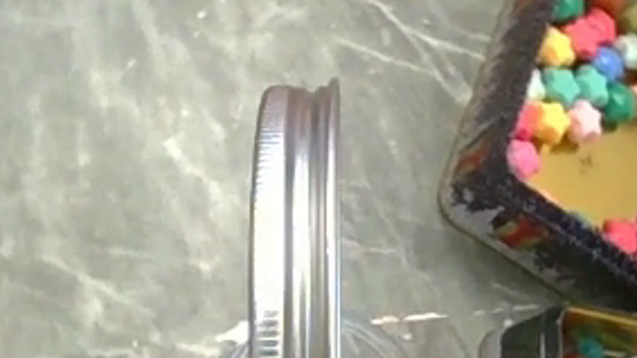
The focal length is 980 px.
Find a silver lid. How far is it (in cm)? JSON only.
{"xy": [293, 185], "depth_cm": 14.1}
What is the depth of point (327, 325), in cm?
13.6
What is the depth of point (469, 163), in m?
0.466
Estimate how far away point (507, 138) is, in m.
0.440
